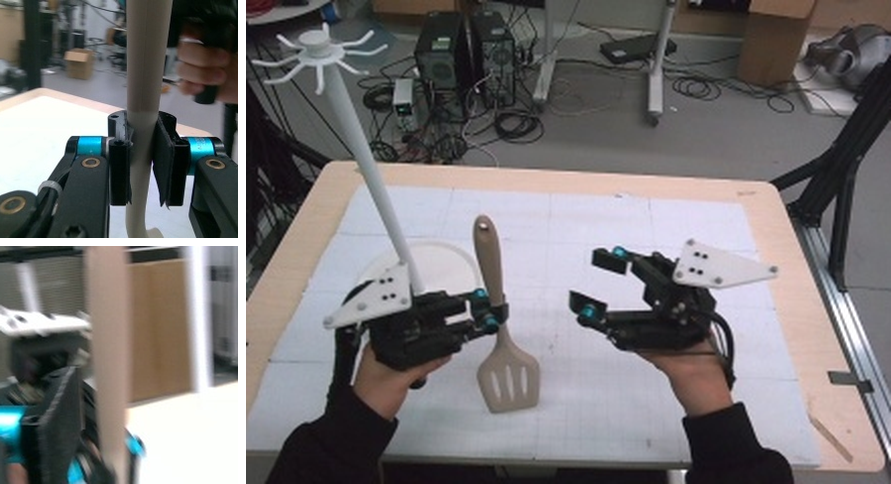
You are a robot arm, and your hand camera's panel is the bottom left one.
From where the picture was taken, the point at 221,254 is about 209 cm away.
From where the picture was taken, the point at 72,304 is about 246 cm away.
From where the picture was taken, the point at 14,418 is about 8 cm away.
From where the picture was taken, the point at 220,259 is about 212 cm away.
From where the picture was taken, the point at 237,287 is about 200 cm away.
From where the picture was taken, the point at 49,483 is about 7 cm away.
